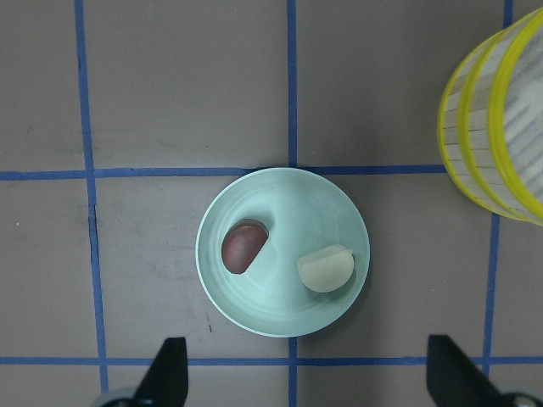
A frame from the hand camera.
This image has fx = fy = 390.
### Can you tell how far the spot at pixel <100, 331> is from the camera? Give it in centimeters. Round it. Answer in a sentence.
In camera coordinates, the spot at pixel <100, 331> has a depth of 49 cm.

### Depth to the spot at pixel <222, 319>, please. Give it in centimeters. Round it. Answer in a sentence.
Measured from the camera, the spot at pixel <222, 319> is 49 cm away.

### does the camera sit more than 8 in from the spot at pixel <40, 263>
Yep

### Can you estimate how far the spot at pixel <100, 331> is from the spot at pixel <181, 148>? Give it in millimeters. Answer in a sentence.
Taking depth into account, the spot at pixel <181, 148> and the spot at pixel <100, 331> are 251 mm apart.

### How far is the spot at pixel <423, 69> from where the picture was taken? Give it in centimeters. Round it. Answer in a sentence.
The spot at pixel <423, 69> is at a depth of 45 cm.

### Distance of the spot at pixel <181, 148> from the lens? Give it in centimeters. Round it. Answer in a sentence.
From the lens, the spot at pixel <181, 148> is about 46 cm away.

